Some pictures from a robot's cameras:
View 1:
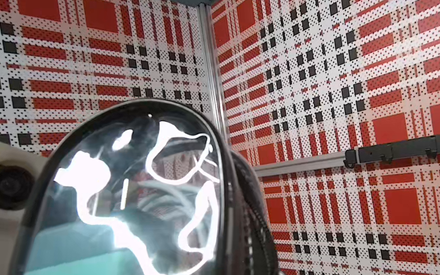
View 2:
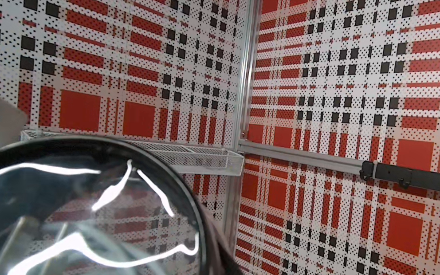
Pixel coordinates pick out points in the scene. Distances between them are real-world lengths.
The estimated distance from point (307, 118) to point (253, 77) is 0.247 m.
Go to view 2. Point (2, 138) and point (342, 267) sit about 0.669 m from each other.
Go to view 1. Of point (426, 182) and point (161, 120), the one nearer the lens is point (161, 120).
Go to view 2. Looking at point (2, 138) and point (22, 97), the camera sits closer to point (2, 138).
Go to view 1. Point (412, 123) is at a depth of 0.499 m.
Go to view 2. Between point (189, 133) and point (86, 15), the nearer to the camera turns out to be point (86, 15).
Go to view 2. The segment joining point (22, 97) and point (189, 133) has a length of 0.336 m.
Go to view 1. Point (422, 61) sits 0.481 m from the camera.
